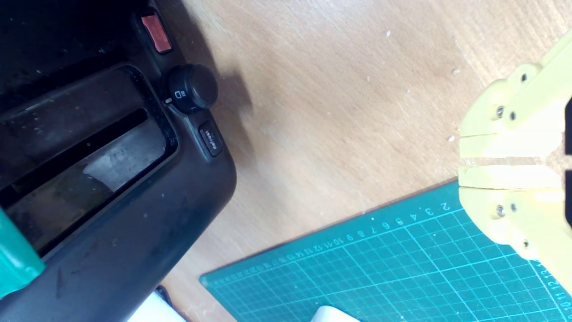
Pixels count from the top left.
1. will need to grip the black knob, how wide is it
3.8 cm.
2. What depth would a depth sensor at the camera report for the dark button at pixel x=207, y=130?
28.7 cm.
3. depth of the black knob
25.1 cm.
